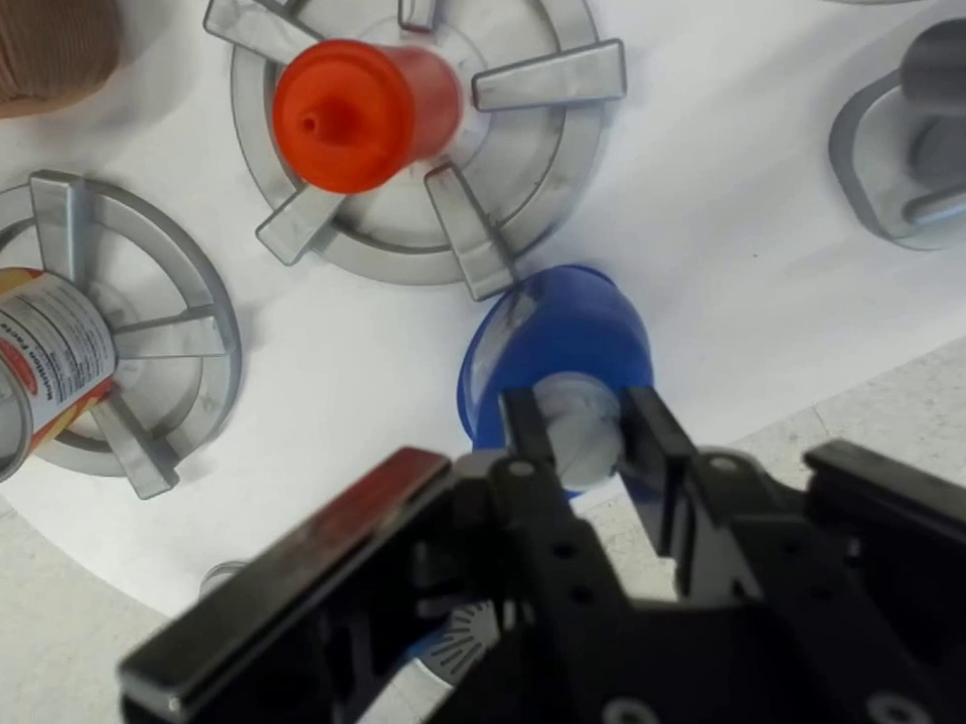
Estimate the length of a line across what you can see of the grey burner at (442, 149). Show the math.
Actual size ≈ 12.6 cm
Edges: (243, 149), (597, 149)
Size in pixels = 597 - 243 = 354 px
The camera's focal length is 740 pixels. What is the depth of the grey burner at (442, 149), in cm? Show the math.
Depth = focal length · actual size / size in pixels = 740 · 12.6 / 354 = 26.3 cm
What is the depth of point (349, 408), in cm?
30.9
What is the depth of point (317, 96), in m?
0.171
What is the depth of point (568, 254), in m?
0.273
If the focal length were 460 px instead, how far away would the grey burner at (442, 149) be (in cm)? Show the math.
Depth = focal length · actual size / size in pixels = 460 · 12.6 / 354 = 16.4 cm
